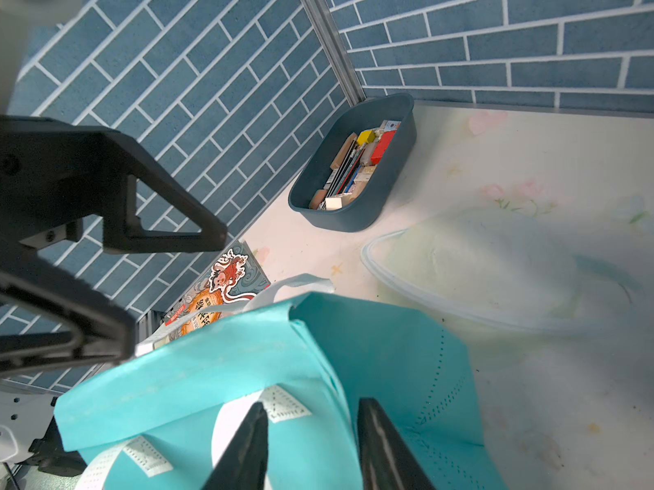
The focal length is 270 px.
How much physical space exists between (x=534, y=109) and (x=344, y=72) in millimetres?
411

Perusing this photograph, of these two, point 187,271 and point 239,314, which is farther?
point 187,271

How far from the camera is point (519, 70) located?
16.79 inches

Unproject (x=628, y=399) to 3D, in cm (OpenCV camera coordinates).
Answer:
(22.2, 10.7, 21.8)

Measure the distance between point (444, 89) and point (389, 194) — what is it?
23.2 centimetres

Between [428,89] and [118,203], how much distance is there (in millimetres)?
587

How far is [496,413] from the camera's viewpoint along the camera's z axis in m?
0.248

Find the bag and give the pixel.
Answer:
(378, 339)

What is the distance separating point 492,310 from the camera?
0.295m

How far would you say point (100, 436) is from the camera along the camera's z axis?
6.41 inches

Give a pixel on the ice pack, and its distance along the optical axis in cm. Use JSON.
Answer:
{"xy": [496, 272], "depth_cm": 31.5}

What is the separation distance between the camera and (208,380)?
134 millimetres

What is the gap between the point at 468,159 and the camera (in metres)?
0.425

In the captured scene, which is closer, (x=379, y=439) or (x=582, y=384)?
(x=379, y=439)

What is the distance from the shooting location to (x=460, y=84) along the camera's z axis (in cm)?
50.4

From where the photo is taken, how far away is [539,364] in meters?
0.253

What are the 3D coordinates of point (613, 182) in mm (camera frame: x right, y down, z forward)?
(295, -60, 311)

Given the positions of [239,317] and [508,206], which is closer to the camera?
[239,317]

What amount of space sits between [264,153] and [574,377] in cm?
63.6
